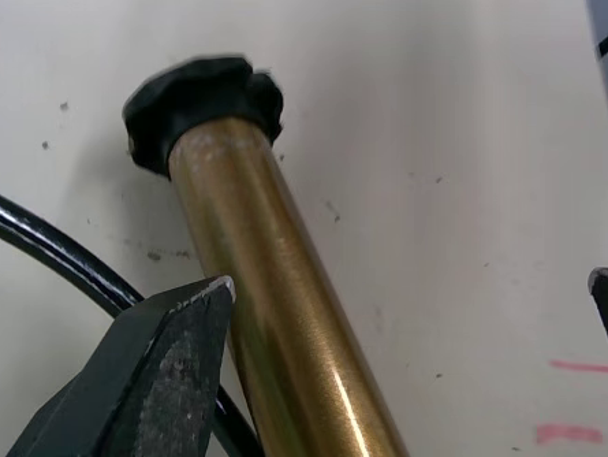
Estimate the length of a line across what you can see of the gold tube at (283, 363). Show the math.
Actual span ≈ 2.6 cm
Endpoints: (242, 382), (351, 333)
Span in pixels = sqrt((351 - 242)^2 + (382 - 333)^2) = 120 px
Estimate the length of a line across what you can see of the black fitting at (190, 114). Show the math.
Actual span ≈ 4.3 cm
Endpoints: (128, 134), (276, 87)
Span in pixels = sqrt((276 - 128)^2 + (134 - 87)^2) = 155 px
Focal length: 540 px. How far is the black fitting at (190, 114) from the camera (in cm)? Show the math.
Distance from the camera = focal length * actual span / span in pixels = 540 * 4.3 / 155 = 15.0 cm
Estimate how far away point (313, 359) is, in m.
0.12
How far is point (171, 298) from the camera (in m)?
0.08
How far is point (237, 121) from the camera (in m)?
0.15
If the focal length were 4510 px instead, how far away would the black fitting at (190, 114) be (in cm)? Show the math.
Distance from the camera = focal length * actual span / span in pixels = 4510 * 4.3 / 155 = 125.1 cm
